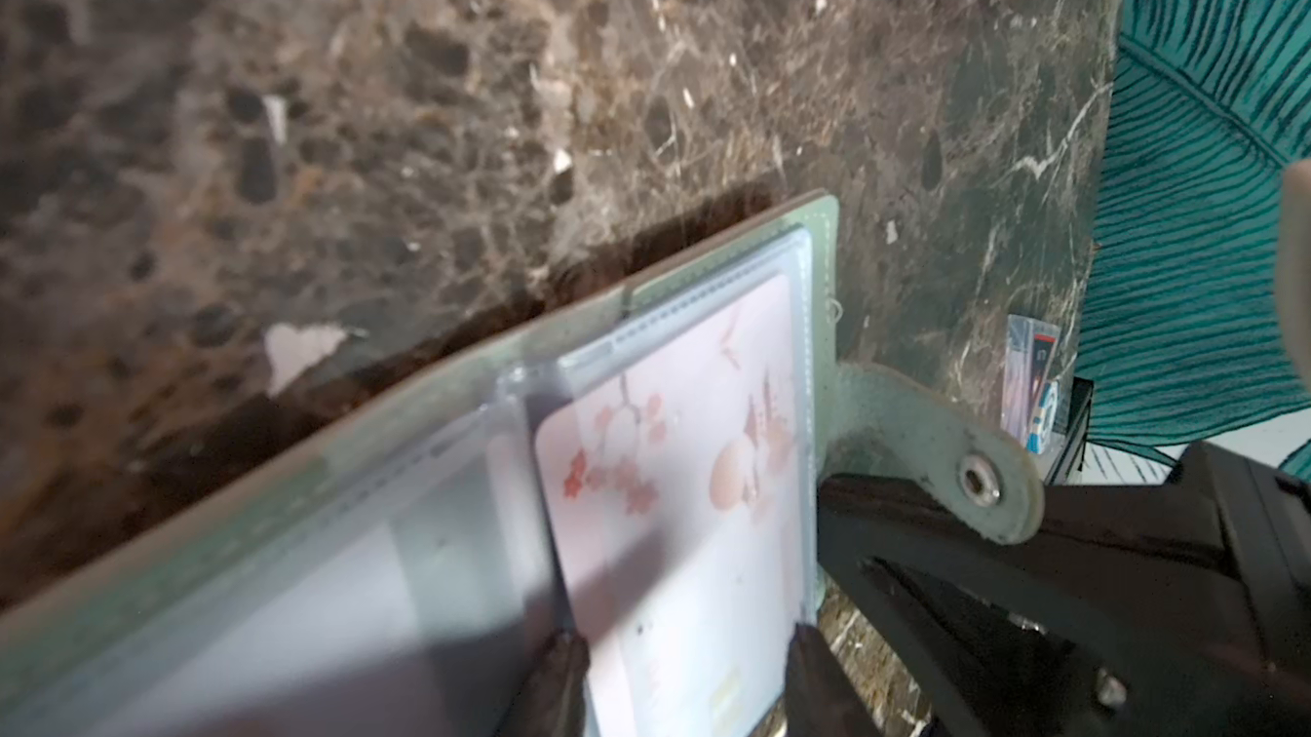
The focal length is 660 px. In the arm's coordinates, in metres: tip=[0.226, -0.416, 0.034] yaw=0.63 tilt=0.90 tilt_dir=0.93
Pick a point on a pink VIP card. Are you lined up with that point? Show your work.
Pink VIP card: pixel (673, 455)
Where the gripper would land if it went straight down: (617, 631)
Error right in the image ≈ 0.011 m
Error up in the image ≈ 0.023 m
Image right, in the arm's axes = (cos(yaw), sin(yaw)) = (cos(0.63), sin(0.63)) = (0.808, 0.589)
Image up, in the arm's axes = (-sin(yaw), cos(yaw)) = (-0.589, 0.808)
Move = error right · image right + error up · image up = 0.011 · (0.808, 0.589) + 0.023 · (-0.589, 0.808) = (-0.005, 0.025) m
New position = tip + move = (0.226, -0.416) + (-0.005, 0.025) = (0.221, -0.391) m
Distance to move = √((-0.005)² + 0.025²) = 0.025 m
Lined up (within 0.02 m)? 0.025 ≥ 0.02, so no
